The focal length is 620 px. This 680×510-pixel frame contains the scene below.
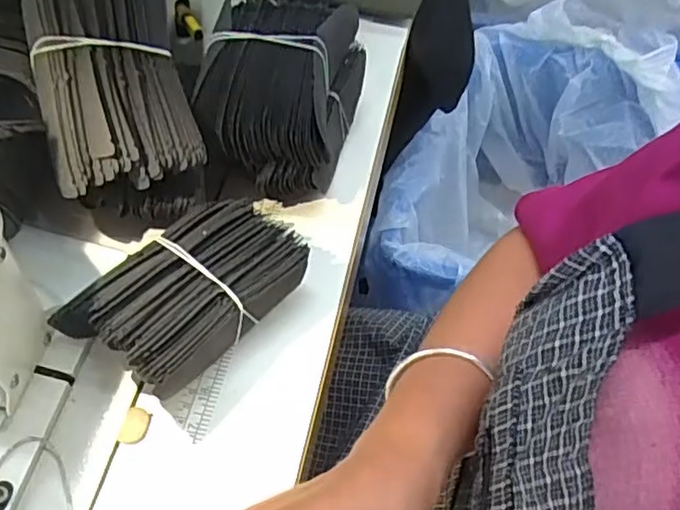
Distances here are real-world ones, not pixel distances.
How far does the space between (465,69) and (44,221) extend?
46.8 centimetres

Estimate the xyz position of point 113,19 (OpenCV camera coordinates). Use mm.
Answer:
(-137, -139, 390)

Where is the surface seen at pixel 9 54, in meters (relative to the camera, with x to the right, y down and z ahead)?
(-0.204, -0.121, 0.393)

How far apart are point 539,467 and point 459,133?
709 mm

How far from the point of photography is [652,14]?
883 mm

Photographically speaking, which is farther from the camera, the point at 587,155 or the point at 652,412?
the point at 587,155

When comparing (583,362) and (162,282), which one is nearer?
(583,362)

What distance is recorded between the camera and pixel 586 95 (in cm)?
87.4

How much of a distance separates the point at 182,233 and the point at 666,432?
287 mm

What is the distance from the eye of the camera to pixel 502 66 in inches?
35.83

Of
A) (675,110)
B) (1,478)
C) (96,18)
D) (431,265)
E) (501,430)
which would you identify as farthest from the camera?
(675,110)

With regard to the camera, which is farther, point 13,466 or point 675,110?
point 675,110

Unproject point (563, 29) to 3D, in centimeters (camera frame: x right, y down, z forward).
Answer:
(28.5, -28.2, 85.8)

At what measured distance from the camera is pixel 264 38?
0.419 m

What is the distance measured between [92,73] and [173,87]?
48 millimetres

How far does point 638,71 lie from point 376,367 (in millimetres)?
522

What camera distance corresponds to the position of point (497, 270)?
15.33 inches

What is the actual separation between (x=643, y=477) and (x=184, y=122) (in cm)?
31.9

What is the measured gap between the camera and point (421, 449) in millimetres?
270

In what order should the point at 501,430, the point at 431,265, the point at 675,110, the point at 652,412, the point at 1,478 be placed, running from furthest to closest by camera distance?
1. the point at 675,110
2. the point at 431,265
3. the point at 1,478
4. the point at 501,430
5. the point at 652,412

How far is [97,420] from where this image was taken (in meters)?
0.366

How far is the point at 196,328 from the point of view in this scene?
348 mm

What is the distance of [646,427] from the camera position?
0.207 metres
